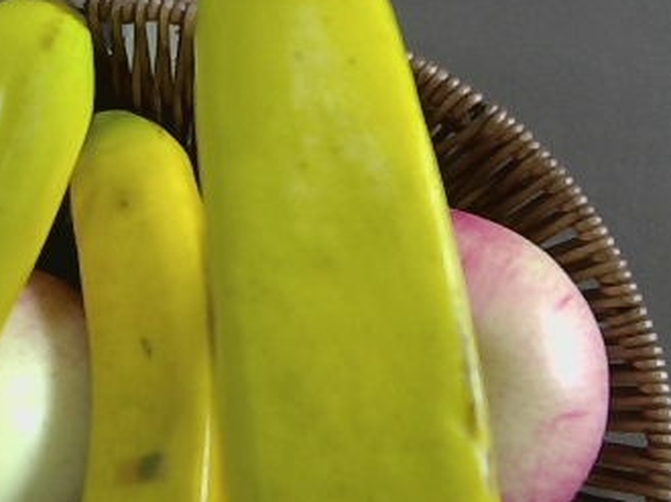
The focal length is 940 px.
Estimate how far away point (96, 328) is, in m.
0.213
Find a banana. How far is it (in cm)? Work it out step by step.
Location: (350, 397)
Endpoints: (213, 306), (459, 275)
Apparent size = sqrt((459 - 213)^2 + (306 - 275)^2) = 248 px
True size: about 3.4 cm
Depth = focal length * true size / apparent size = 940 * 3.4 / 248 = 12.9 cm
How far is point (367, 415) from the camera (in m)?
0.119
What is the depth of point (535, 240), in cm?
24.3
